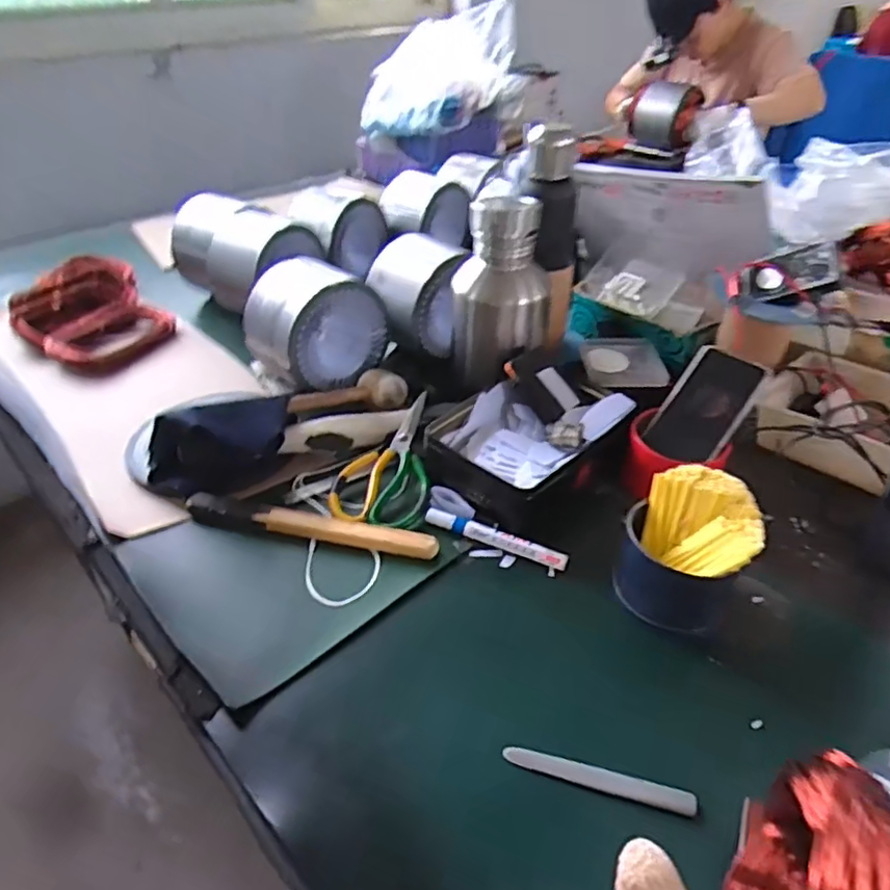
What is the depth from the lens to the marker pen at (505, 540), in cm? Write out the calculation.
Opposite edges: (426, 513), (566, 565)
True size parallel to the image plane: about 14.5 cm
Size in pixels = sqrt((566 - 426)^2 + (565 - 513)^2) = 149 px
Focal length: about 640 px
Distance from the camera = focal length * true size / size in pixels = 640 * 14.5 / 149 = 62.3 cm
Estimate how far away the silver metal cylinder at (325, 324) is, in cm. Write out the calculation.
Opposite edges: (242, 325), (388, 325)
True size parallel to the image plane: about 18.6 cm
Size in pixels = 388 - 242 = 146 px
Distance from the camera = focal length * true size / size in pixels = 640 * 18.6 / 146 = 81.5 cm
